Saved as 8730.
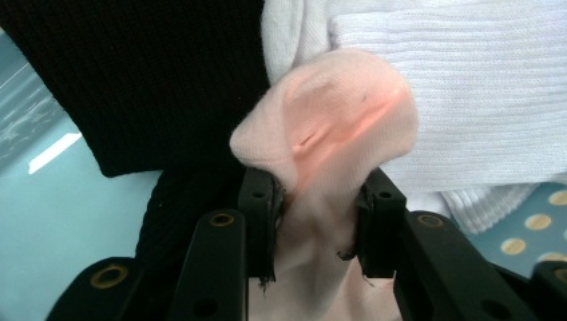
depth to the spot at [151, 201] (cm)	11.4
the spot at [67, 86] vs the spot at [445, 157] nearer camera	spot at [67, 86]
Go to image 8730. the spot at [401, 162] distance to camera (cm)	11.5
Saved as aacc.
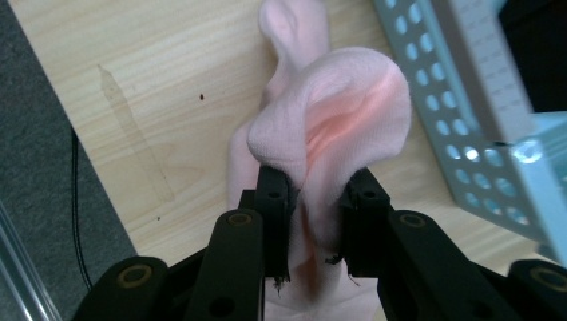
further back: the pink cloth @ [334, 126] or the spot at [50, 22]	spot at [50, 22]
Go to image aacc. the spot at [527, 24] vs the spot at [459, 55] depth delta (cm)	6.3
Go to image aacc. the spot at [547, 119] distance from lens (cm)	18.4
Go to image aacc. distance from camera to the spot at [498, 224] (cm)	15.1
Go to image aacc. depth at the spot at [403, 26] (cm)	15.2
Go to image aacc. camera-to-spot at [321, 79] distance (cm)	8.8
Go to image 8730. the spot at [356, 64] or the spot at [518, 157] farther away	spot at [518, 157]
